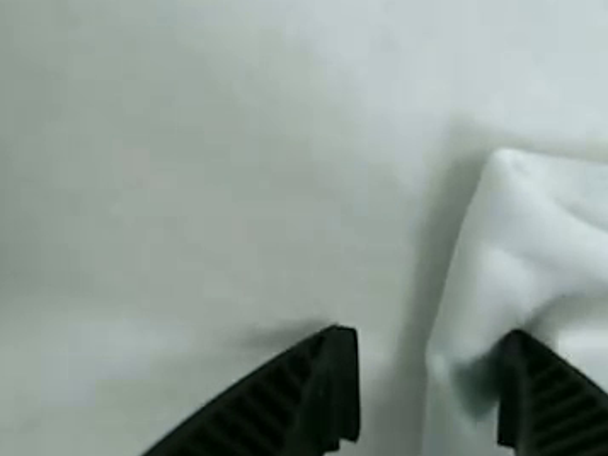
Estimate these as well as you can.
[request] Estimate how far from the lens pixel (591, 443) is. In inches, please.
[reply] About 3.8 in from the camera.
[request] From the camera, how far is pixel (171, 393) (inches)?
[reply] Around 6.0 in.
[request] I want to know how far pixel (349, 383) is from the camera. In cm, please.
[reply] Maybe 13.3 cm.
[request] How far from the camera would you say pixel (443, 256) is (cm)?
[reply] About 13.4 cm.
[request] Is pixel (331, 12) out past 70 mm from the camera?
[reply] Yes
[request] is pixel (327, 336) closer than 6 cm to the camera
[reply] No
